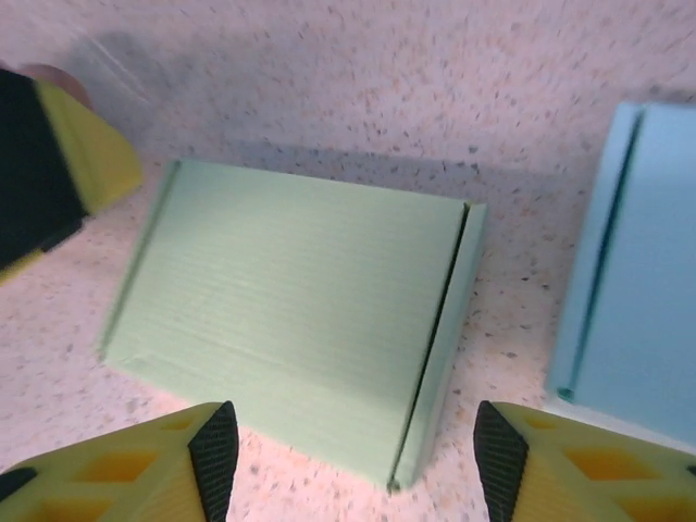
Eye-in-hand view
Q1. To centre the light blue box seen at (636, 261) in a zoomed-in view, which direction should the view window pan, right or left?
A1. right

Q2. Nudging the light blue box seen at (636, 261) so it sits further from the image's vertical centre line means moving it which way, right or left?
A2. right

